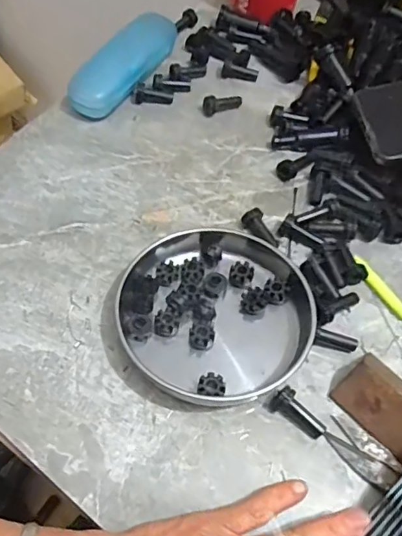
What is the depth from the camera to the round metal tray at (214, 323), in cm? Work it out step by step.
Edges: (113, 317), (317, 317)
Actual span parallel to the image plane ~ 15.3 cm
Span in the image = 317 - 113 = 204 px
Focal length ~ 520 px
Distance from the camera = focal length * actual span / span in the image = 520 * 15.3 / 204 = 39.0 cm
